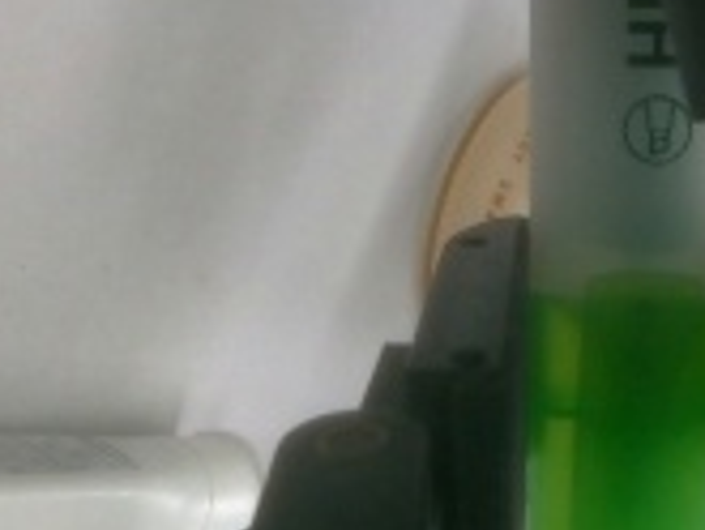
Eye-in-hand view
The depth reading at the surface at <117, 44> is 15 centimetres.
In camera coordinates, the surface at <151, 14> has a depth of 16 centimetres.
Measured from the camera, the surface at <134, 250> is 18 centimetres away.
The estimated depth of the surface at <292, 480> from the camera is 7 centimetres.
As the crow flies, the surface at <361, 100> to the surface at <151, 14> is 7 centimetres.
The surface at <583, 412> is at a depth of 8 centimetres.
